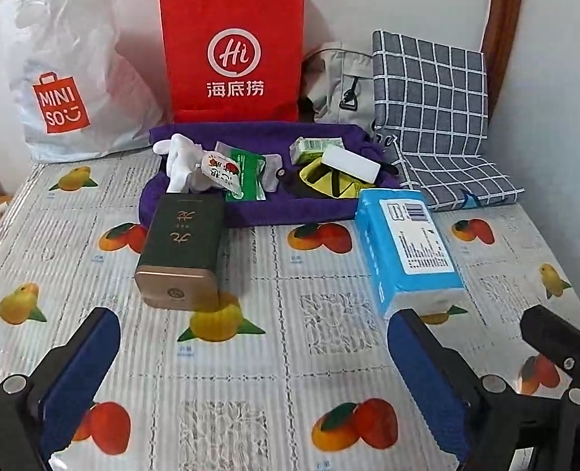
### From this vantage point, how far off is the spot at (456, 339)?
I'd say 14 in.

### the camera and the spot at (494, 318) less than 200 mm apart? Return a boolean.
False

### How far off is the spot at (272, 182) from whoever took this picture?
The depth is 20 in.

